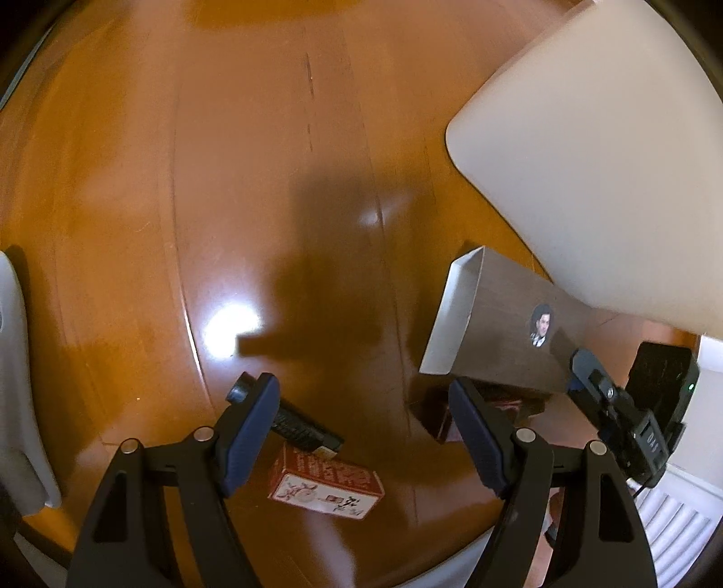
- dist the glossy orange-brown wooden floor at pixel [180, 180] to the surface at [151, 263]? Measure in mm.
- 58 millimeters
- Who's farther from the camera here, the surface at [284, 397] or the surface at [419, 533]?
- the surface at [419, 533]
- Say whether the glossy orange-brown wooden floor at pixel [180, 180] sits closer to the lens than the surface at [468, 85] does. Answer yes or no.
- yes
- depth from camera for the surface at [235, 137]
Measure in mm.
- 146 millimeters
- how far apart the surface at [330, 311] and the surface at [271, 353]
Measure in mm.
- 46 millimeters
- I want to know how far the surface at [330, 311] is from the camera. Measure in mm.
- 174 millimeters
- What's the range from the camera to the surface at [271, 353]? Measure in mm.
- 169 millimeters
- Is the separation between the surface at [151, 263] and the camera under 300 millimeters? Answer yes or no.
- yes
